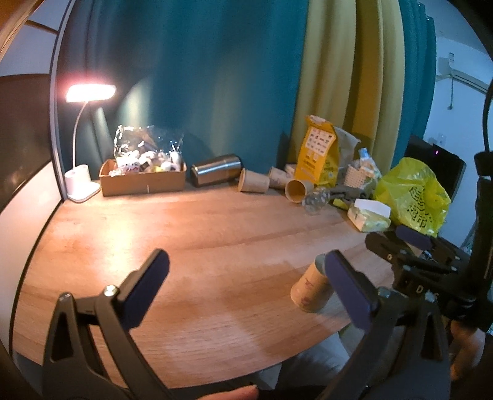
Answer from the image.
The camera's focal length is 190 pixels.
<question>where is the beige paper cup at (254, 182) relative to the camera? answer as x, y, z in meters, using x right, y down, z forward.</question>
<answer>(0.027, -0.052, 0.555)</answer>
